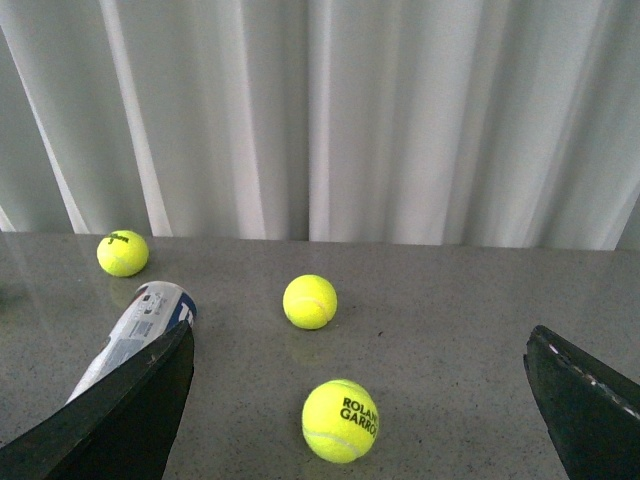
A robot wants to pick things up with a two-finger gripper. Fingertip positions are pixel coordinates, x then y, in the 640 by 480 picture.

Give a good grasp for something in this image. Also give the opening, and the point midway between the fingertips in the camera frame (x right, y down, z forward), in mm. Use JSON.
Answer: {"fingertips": [[93, 260], [150, 252]], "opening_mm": 80, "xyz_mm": [-294, 17, 588]}

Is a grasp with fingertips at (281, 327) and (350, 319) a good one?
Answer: No

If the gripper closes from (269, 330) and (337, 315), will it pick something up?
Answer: No

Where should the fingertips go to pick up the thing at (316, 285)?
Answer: [[276, 299], [343, 311]]

